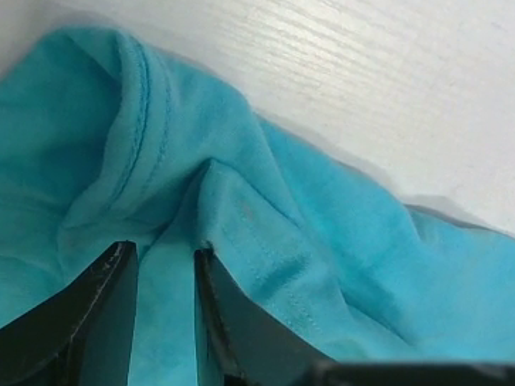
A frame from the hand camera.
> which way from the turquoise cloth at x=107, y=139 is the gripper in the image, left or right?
Right
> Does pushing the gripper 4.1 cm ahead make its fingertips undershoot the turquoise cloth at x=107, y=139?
No
